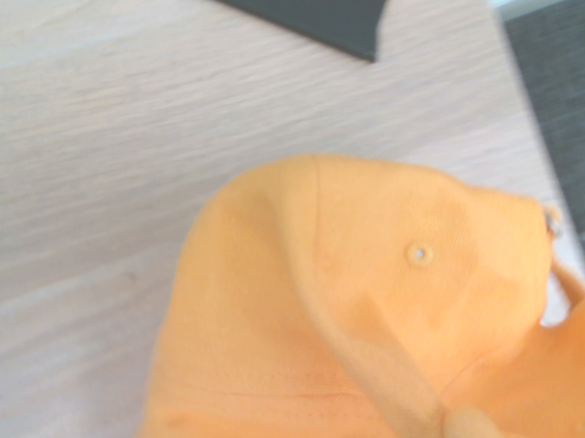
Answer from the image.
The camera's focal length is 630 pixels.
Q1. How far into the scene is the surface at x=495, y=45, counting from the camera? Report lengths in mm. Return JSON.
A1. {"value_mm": 324}

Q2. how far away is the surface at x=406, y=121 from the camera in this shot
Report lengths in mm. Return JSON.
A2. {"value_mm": 312}

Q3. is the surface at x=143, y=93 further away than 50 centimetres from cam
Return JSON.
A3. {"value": false}

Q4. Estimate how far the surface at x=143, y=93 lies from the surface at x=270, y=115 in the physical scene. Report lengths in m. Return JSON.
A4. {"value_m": 0.059}

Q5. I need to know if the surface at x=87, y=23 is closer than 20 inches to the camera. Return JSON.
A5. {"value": true}

